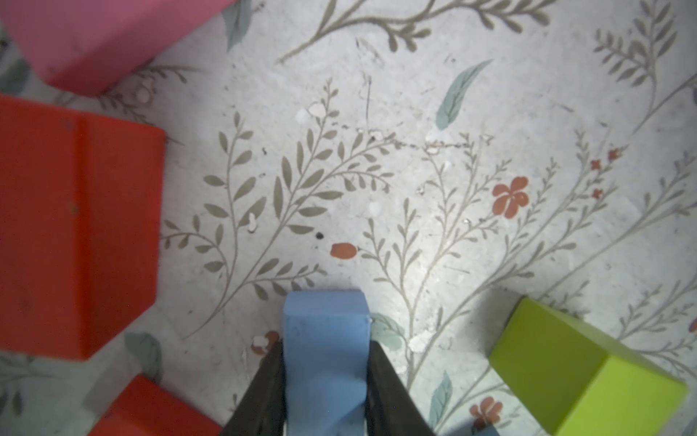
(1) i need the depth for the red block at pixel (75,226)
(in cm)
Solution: 6.3
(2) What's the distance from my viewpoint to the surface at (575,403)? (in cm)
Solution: 8.0
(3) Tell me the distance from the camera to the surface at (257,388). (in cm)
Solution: 6.9
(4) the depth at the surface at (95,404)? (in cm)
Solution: 10.0
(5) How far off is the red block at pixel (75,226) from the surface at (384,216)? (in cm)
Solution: 9.0
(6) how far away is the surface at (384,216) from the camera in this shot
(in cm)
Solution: 9.1
